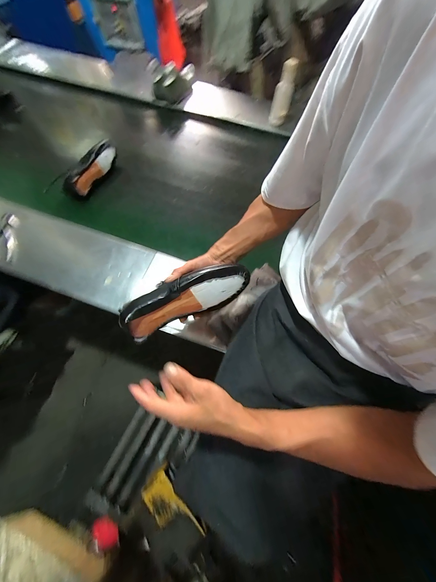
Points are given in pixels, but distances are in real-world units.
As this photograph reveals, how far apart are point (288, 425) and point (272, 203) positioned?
1.234 feet

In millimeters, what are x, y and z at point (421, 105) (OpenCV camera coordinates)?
(151, -137, 154)

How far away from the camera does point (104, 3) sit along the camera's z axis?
145.6cm

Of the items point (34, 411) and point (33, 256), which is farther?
point (34, 411)

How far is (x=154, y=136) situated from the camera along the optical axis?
3.089 feet

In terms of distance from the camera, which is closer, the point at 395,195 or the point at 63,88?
the point at 395,195

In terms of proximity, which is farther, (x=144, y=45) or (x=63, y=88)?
(x=144, y=45)

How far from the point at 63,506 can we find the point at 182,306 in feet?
4.520

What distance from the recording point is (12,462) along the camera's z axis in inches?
38.51

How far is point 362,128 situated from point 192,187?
74.1 cm

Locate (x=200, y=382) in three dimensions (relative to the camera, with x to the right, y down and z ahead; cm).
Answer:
(-2.7, 13.6, 31.0)

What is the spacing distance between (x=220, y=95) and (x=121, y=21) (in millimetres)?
1414

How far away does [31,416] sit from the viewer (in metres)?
1.064

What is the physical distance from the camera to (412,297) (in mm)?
203

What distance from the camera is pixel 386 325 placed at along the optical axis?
24.3cm

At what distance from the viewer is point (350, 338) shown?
0.314 m

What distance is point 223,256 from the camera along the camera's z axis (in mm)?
465

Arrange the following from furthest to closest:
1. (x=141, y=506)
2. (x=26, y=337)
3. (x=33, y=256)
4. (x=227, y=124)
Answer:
(x=26, y=337) > (x=227, y=124) > (x=141, y=506) > (x=33, y=256)

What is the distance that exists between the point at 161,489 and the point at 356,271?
885 millimetres

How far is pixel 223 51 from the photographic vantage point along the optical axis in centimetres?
111.0

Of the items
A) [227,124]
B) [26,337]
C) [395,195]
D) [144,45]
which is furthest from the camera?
[144,45]

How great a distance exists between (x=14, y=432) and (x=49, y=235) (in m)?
0.999

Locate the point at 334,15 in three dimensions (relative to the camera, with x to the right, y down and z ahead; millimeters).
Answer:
(514, -1218, 921)
